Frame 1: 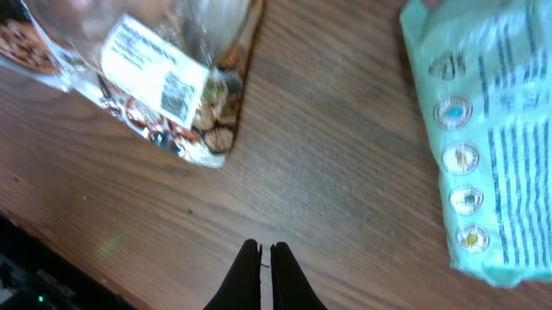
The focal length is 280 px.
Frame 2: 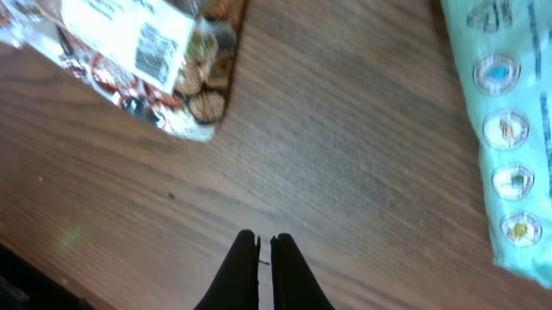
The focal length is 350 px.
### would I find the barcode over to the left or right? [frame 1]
left

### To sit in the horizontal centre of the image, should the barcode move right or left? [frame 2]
right

